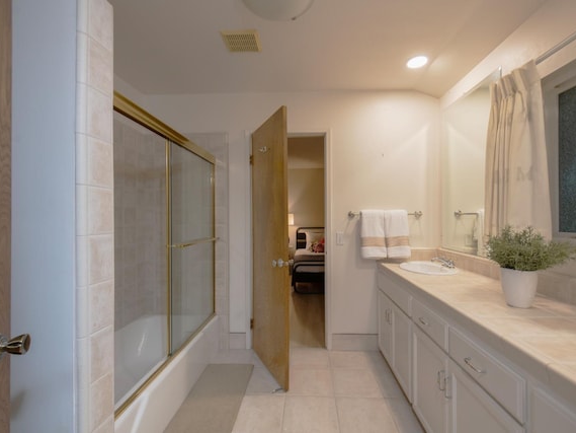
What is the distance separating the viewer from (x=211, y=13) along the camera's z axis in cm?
159

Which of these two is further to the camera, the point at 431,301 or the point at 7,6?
the point at 431,301

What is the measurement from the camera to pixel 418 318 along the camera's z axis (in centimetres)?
153

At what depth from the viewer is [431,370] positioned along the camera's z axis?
4.46ft

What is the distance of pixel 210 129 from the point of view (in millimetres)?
2579

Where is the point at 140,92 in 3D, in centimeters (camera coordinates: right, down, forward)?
(-138, -116, 253)

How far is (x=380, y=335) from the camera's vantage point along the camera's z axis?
2.34m

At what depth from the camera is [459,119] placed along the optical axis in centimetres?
219

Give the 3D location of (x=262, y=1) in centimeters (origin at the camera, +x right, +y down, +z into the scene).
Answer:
(-13, -113, 140)

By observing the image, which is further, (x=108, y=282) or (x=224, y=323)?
(x=224, y=323)

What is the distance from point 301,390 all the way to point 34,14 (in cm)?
231

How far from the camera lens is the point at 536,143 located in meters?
1.36

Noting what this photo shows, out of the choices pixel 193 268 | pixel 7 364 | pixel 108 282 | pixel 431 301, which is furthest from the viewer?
pixel 193 268

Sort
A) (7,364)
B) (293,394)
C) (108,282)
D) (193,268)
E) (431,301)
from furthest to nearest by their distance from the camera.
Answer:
(193,268) → (293,394) → (431,301) → (108,282) → (7,364)

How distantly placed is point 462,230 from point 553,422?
1.69 m

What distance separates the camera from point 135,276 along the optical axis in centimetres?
227

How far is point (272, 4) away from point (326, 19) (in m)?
0.38

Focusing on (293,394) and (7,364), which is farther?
(293,394)

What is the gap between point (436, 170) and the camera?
2.44 m

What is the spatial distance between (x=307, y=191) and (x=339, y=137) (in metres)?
3.73

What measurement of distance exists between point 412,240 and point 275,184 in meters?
1.41

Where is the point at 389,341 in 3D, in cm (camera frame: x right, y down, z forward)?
(80, 98, 207)

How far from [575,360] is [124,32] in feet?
8.74
